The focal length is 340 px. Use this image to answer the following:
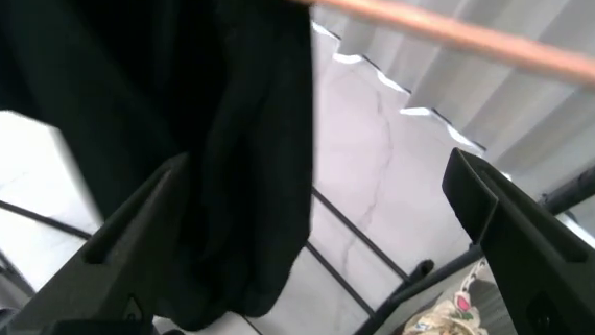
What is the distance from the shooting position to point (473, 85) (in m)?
1.268

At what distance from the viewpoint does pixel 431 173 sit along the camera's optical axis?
1327 mm

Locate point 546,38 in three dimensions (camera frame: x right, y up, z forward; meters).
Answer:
(0.748, 0.390, 1.011)

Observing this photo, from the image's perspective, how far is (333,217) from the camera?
1.160 m

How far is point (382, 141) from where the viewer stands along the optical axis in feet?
4.524

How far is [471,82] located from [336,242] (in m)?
0.788

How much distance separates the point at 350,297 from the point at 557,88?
920 mm

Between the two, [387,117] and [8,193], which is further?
[387,117]

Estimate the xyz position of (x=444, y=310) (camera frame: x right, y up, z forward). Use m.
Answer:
(0.236, -0.231, 0.544)

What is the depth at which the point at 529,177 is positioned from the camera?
1255 mm

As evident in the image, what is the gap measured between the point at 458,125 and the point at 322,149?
58.9 cm

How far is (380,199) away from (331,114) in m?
0.418

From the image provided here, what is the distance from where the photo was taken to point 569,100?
1025mm

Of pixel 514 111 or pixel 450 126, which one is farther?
pixel 450 126

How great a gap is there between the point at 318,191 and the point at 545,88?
2.669 feet

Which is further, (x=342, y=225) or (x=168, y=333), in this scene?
(x=342, y=225)

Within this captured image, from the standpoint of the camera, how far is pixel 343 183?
1.249m

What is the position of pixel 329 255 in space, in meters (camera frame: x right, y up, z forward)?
(0.100, -0.281, 1.087)

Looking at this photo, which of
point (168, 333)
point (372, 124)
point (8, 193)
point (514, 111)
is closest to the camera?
point (168, 333)

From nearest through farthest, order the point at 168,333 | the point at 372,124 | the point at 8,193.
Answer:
the point at 168,333 → the point at 8,193 → the point at 372,124

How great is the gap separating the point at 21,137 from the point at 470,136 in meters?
1.671

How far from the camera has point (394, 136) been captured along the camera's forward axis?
1401 millimetres

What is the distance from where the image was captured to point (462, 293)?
23.33 inches
